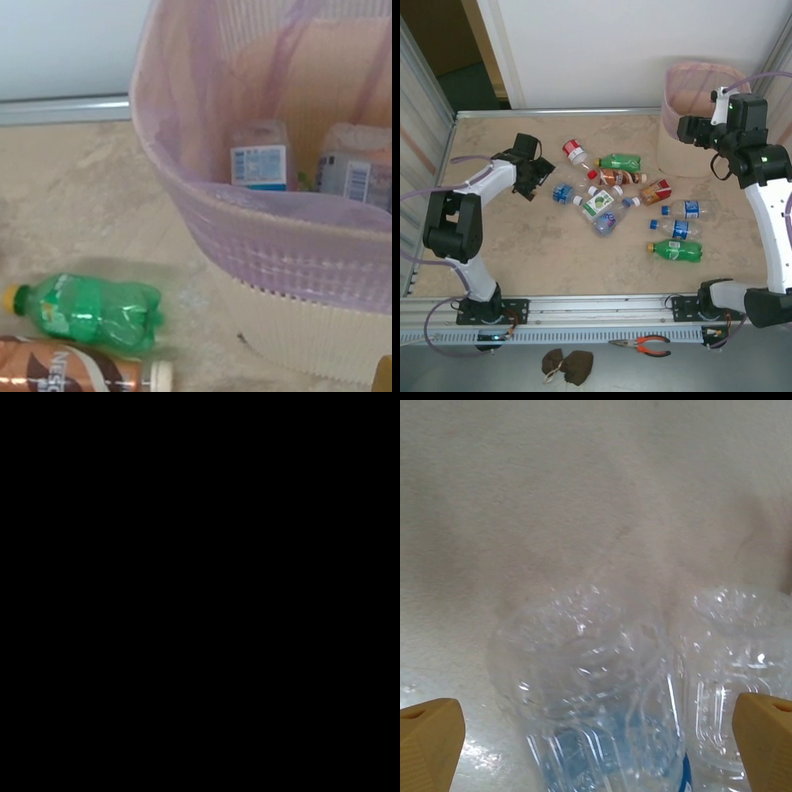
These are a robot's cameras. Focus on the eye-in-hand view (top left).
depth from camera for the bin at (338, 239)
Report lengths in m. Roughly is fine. 0.18 metres
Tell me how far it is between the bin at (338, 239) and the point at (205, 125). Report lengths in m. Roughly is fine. 0.17 metres
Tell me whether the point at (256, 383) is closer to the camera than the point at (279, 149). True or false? false
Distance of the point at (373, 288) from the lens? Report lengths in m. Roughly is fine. 0.22 metres
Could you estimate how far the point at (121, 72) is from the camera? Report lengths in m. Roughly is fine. 0.71 metres
